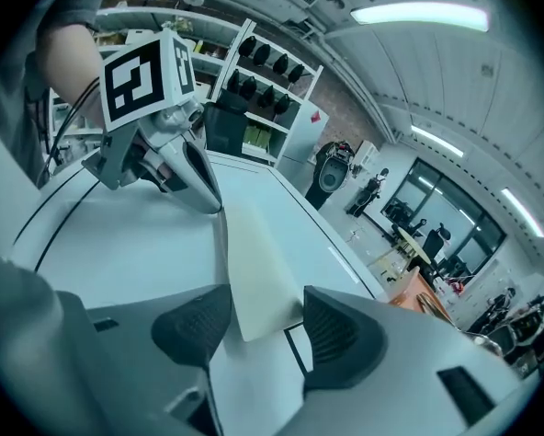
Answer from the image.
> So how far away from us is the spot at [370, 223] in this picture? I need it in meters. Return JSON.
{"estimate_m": 3.623}
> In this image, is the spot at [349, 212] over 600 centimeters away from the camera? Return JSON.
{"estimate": false}
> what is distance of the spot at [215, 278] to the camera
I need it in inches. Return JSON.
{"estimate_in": 4.7}
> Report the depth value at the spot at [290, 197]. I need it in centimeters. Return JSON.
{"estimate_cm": 36.3}
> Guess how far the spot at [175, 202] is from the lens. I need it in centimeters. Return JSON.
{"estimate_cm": 17.7}
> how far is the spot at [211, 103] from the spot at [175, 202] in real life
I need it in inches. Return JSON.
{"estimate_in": 44.4}
